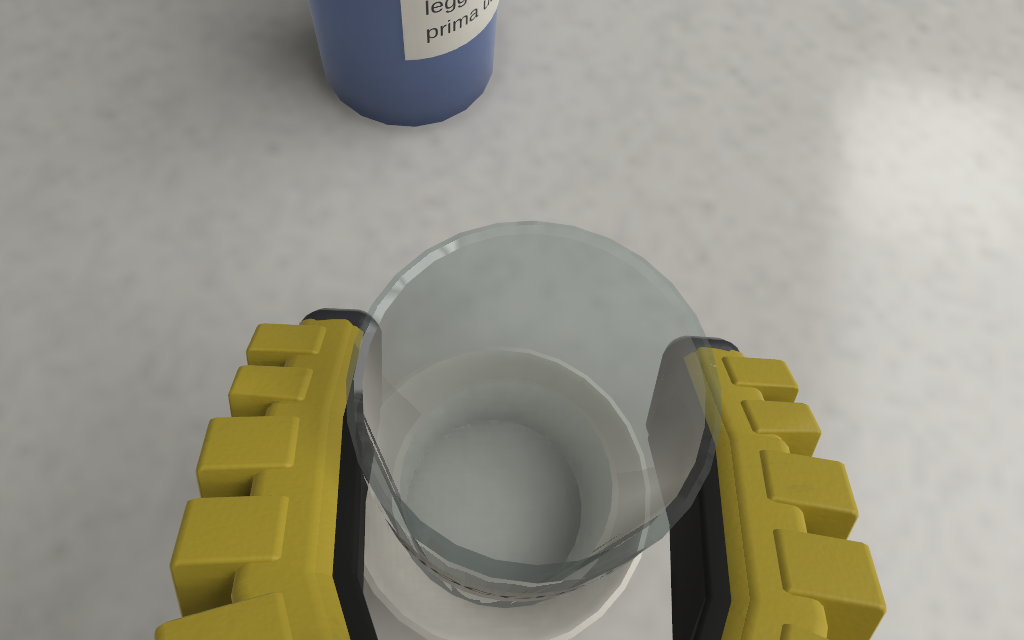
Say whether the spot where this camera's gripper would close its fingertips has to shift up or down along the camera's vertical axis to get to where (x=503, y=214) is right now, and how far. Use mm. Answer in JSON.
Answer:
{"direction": "up", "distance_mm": 50}

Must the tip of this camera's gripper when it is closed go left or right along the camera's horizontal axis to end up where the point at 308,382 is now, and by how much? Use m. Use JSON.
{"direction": "left", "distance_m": 0.030}

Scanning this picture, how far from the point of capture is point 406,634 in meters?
0.194

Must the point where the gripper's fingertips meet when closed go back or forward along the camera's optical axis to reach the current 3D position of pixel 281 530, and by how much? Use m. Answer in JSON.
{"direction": "back", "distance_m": 0.034}

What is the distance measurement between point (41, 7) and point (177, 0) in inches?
1.73

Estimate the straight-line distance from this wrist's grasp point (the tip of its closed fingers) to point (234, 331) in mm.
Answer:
129

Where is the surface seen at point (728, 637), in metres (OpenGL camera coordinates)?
(0.023, -0.034, -0.083)

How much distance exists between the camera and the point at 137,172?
0.238m

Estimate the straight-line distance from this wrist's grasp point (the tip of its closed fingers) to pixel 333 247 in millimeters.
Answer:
131

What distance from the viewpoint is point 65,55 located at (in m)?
0.253

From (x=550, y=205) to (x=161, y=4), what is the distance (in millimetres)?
151

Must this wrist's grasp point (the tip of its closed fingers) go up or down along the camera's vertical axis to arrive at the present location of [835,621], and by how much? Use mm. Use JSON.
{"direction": "down", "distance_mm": 17}

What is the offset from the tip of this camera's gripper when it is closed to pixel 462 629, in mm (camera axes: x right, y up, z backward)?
(-13, -52, -52)

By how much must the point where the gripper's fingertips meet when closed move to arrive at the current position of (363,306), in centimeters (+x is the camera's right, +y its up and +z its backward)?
(-4.5, 2.1, -10.6)

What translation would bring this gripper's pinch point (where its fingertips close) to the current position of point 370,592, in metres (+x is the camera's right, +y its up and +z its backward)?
(-0.038, -0.052, -0.076)

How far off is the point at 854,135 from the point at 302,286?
0.189 m

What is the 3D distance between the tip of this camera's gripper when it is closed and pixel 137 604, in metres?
0.130

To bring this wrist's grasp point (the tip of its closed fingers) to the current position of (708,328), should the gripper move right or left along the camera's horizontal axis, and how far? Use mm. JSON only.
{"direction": "right", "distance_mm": 57}

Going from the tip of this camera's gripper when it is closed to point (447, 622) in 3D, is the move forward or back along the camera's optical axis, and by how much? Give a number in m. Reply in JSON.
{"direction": "forward", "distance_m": 0.053}

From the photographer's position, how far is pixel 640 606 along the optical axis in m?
0.201
